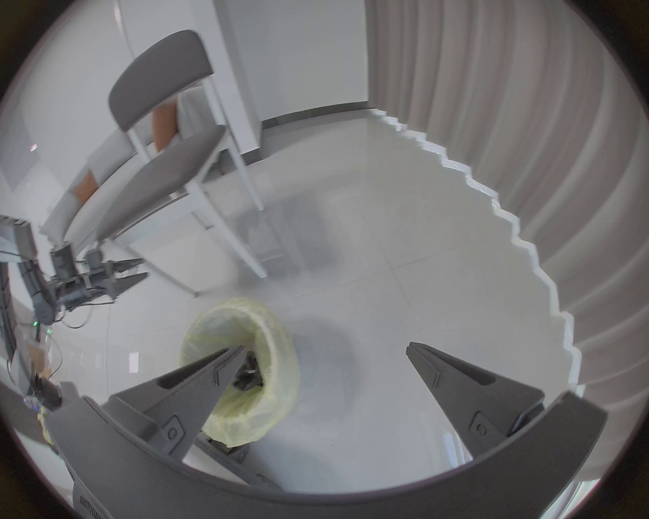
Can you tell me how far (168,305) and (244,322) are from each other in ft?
2.01

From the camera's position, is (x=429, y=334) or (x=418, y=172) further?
(x=418, y=172)

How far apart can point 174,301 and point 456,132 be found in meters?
1.69

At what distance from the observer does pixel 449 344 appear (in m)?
0.43

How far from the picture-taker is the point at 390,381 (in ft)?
1.35

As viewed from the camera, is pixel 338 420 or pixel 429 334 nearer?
pixel 338 420

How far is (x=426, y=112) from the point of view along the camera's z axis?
0.84 m

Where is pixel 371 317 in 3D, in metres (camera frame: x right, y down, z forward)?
(0.144, 0.176, 0.514)

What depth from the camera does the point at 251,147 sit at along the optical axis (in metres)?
1.03

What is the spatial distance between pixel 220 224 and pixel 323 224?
0.42m

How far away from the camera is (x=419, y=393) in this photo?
1.249 feet

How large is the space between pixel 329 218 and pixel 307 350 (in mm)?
522

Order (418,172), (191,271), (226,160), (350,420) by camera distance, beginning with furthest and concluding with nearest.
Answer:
(226,160) > (418,172) > (191,271) > (350,420)

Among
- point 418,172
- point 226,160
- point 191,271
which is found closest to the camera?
point 191,271

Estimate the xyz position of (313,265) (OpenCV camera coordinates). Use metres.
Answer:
(-0.040, 0.019, 0.632)

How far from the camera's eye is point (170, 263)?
2.464 feet

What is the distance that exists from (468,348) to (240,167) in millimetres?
1054

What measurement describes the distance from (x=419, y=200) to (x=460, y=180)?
0.38 meters

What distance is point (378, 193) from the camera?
0.79 m

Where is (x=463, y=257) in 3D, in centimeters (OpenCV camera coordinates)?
(53.5, -1.2, 56.5)

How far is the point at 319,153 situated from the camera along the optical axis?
1.06 m

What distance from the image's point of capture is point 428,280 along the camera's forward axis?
0.55 metres

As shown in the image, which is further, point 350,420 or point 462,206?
point 462,206
